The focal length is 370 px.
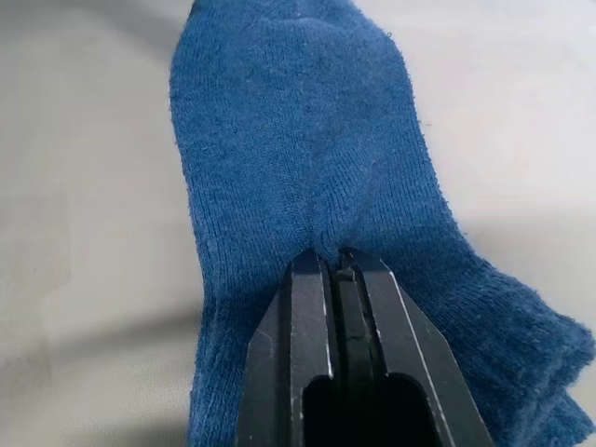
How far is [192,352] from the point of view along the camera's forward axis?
0.087 meters

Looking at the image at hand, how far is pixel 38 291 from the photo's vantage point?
0.093 m

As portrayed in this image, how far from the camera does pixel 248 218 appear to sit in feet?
0.324

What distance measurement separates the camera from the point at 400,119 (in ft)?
0.386

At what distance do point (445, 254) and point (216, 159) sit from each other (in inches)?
2.70

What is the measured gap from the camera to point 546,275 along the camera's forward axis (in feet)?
0.320

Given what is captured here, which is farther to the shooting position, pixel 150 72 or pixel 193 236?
pixel 150 72

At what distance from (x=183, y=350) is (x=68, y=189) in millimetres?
61

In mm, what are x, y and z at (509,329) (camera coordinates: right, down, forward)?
(47, 23, 78)

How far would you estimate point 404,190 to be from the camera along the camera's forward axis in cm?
10.6

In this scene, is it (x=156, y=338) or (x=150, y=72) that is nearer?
(x=156, y=338)

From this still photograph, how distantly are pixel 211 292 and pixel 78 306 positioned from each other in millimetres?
34

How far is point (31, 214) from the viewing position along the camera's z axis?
104 mm

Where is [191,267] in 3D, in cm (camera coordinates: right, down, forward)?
(-2.6, 1.2, 9.5)

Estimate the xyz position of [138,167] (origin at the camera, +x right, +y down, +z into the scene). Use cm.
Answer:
(-4.6, -1.7, 10.9)

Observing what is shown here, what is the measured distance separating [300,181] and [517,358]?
66mm

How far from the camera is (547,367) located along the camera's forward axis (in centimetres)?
7.0

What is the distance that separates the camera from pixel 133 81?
13.0 centimetres

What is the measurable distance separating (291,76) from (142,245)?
0.068 meters

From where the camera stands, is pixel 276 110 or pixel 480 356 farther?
pixel 276 110

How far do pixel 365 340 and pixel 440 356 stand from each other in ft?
0.040
